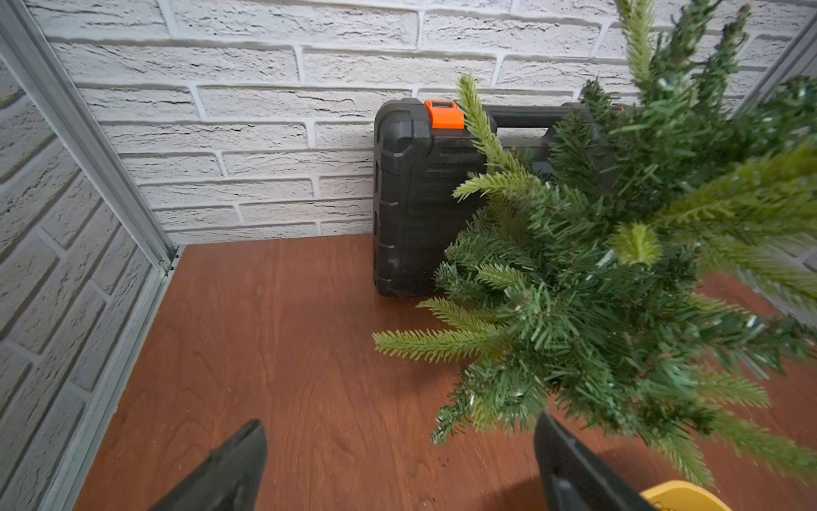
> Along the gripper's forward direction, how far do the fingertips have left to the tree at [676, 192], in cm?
About 9.1 centimetres
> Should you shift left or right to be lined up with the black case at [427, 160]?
Right
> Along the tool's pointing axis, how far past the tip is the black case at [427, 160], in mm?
About 261 millimetres
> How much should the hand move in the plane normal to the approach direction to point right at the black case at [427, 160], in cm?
Right 2.7 centimetres, up 4.1 centimetres
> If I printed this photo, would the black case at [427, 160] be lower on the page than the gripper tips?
No
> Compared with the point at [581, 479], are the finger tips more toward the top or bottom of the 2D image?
Top
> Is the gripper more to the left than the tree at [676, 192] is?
Yes
